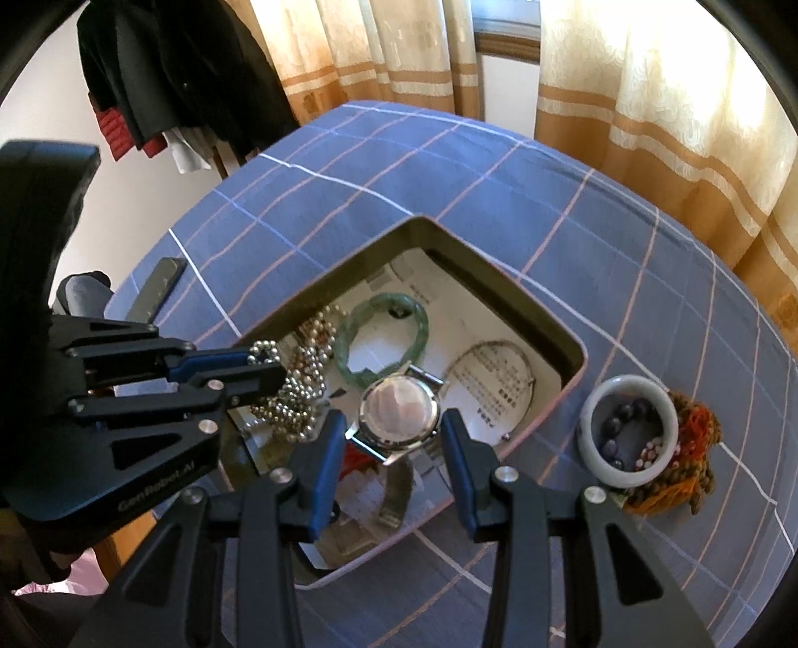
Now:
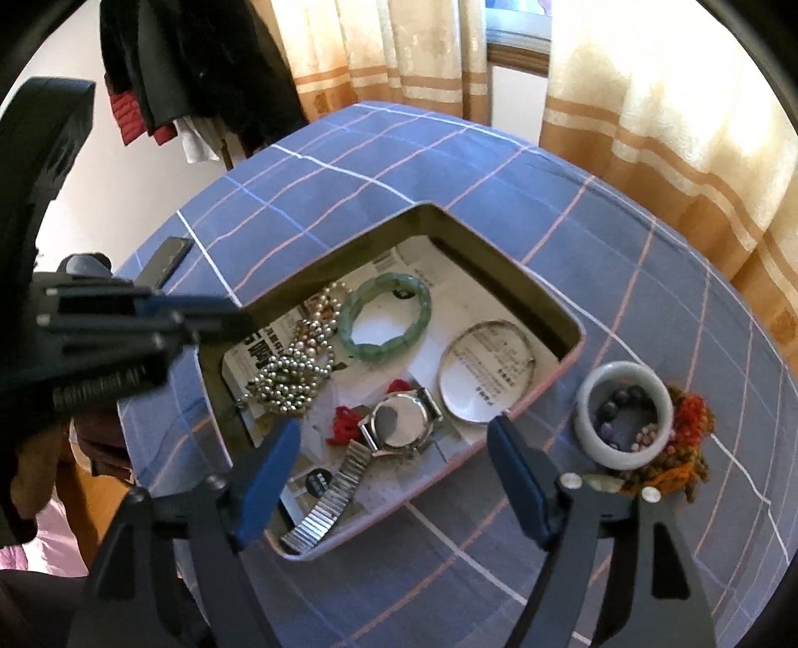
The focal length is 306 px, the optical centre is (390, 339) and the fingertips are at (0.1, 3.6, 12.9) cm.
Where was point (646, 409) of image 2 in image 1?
[651, 422]
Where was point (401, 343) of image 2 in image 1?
[399, 368]
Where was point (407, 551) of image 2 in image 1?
[415, 574]
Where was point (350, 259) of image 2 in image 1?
[344, 280]
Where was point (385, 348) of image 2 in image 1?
[382, 374]
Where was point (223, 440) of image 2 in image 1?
[226, 474]
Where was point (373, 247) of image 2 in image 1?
[367, 265]
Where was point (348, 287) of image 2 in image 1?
[342, 310]
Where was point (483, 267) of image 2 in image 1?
[480, 281]
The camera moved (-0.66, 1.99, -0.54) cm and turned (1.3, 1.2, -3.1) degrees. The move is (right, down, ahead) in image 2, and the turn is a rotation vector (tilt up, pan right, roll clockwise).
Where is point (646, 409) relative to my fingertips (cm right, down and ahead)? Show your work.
In image 1: (651, 422)
Lens distortion: too large to triangulate
Depth ≈ 15.2 cm
Right of the camera ≈ 17.8 cm
Down from the camera ≈ 4.9 cm
Offset = (right, down, depth) − fingertips = (17.8, 4.9, 15.2) − (0.1, 3.6, 12.9) = (17.7, 1.3, 2.3) cm
Between the fingers? no
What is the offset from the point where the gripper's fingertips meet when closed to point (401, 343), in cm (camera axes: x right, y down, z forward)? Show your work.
In image 1: (399, 368)
Lens distortion: small
Corrected for the turn = (399, 368) rotated by (-1.3, -1.2, 3.1) degrees = (391, 375)
Parallax in y = 375 − 343 = 32 px
Pixels from centre = 375 − 339 = 36 px
Depth = (focal length × move down − pixels from centre × move ahead) / parallax = (306 × 1.99 − 36 × (-0.54)) / 32 = (608.94 − (-19.44)) / 32 = 628.38 / 32 = 19.6 cm
Right of the camera = (x − centre x) × depth / focal length = (401 − 390) × 19.6 / 306 = 0.7 cm
Down from the camera = (y − centre y) × depth / focal length = (343 − 339) × 19.6 / 306 = 0.3 cm
Offset = (right, down, depth) − fingertips = (0.7, 0.3, 19.6) − (0.1, 3.6, 12.9) = (0.6, -3.3, 6.7) cm
Between the fingers? no
